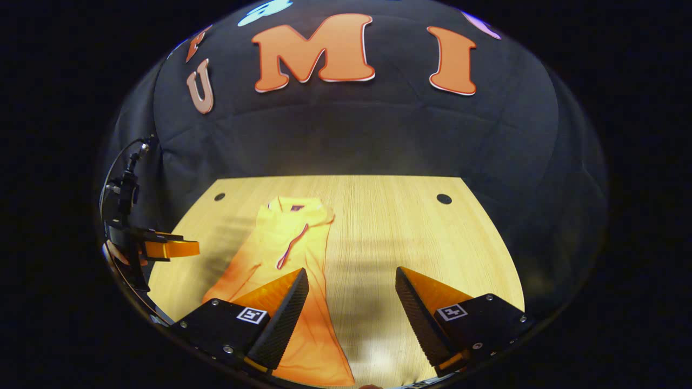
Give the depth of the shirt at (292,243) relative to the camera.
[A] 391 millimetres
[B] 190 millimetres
A
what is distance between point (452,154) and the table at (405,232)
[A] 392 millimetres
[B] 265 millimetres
A
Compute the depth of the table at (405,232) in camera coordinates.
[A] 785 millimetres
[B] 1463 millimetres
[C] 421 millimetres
C
